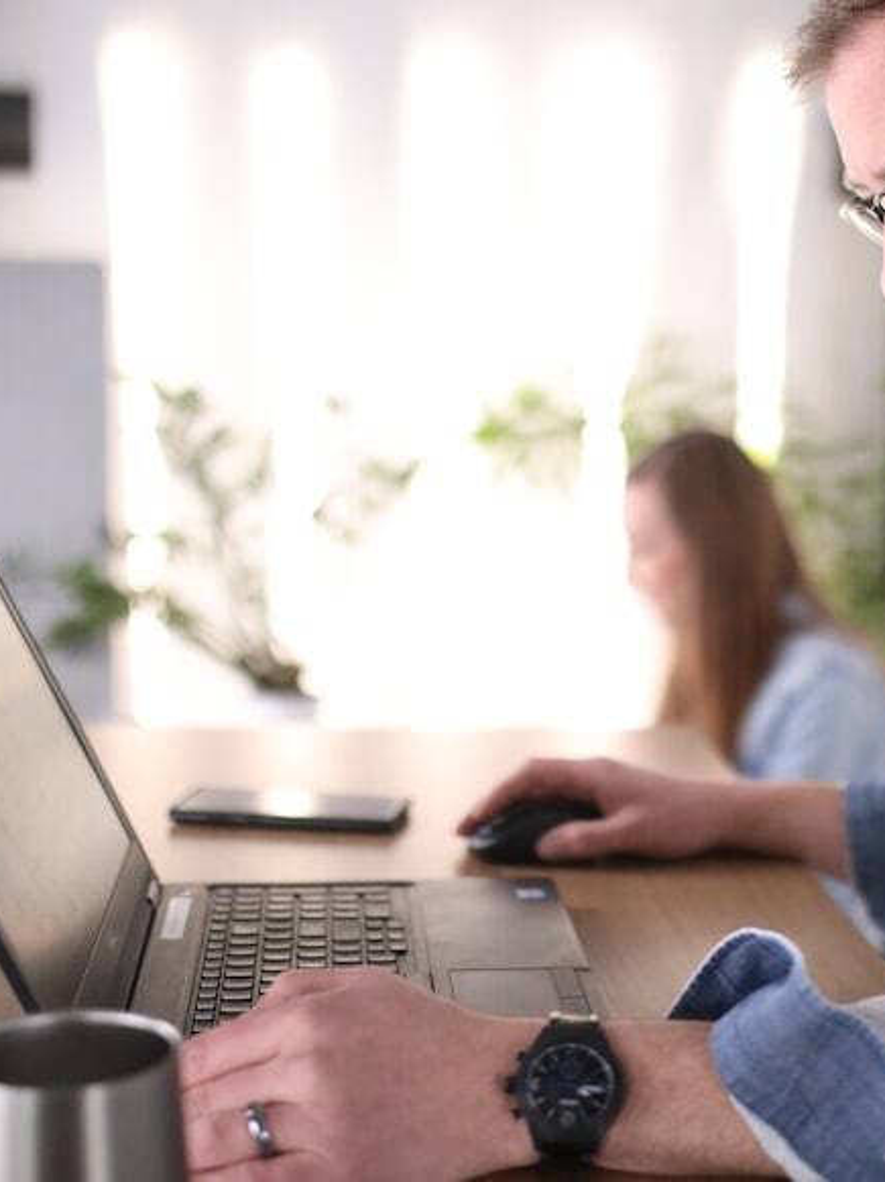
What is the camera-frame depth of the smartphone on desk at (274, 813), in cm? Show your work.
Edge pixels: (171, 805), (409, 814)
Real size parallel to the image plane ~ 23.0 cm
Size in the image = sqrt((409 - 171)**2 + (814 - 805)**2) = 238 px
Focal length ~ 1960 px
Distance from the camera = focal length * real size / size in the image = 1960 * 23.0 / 238 = 189.4 cm
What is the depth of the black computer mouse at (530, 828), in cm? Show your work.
Edge pixels: (483, 862), (579, 799)
Real size parallel to the image plane ~ 10.4 cm
Size in the image = sqrt((579 - 483)**2 + (862 - 799)**2) = 115 px
Distance from the camera = focal length * real size / size in the image = 1960 * 10.4 / 115 = 177.3 cm
